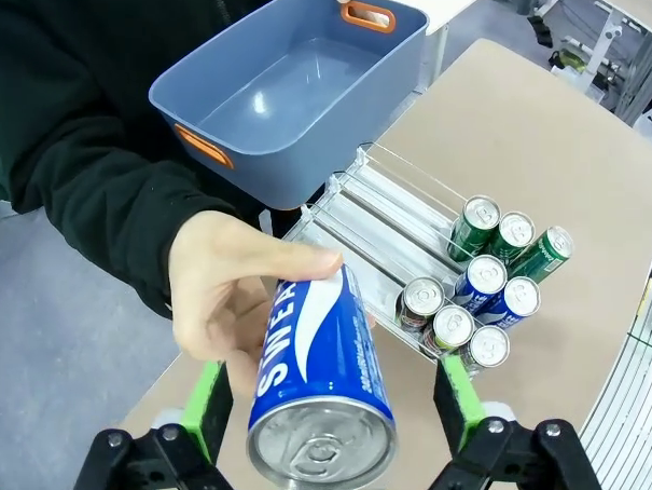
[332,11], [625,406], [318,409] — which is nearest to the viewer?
[318,409]

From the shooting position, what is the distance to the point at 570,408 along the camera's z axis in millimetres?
497

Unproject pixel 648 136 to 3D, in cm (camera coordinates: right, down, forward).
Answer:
(164.5, -55.7, 143.0)

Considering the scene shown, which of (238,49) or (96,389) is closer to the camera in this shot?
(238,49)

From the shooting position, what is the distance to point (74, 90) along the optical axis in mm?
351

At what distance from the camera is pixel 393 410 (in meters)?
0.530

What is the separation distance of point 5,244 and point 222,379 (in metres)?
2.466

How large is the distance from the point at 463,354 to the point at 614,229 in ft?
1.447

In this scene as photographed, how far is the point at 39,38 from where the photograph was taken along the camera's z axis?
29.9cm

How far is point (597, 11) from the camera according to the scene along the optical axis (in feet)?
7.576

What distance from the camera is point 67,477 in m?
1.230

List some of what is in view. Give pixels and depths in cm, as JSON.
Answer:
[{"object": "blue can", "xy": [316, 378], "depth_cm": 13.5}]

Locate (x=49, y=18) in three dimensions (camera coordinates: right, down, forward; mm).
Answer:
(-310, -251, 297)

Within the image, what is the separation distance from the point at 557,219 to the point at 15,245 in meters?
2.493

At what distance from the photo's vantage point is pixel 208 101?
0.429 m

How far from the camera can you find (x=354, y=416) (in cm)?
12.9

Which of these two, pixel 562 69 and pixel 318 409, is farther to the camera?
pixel 562 69

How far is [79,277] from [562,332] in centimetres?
192.5
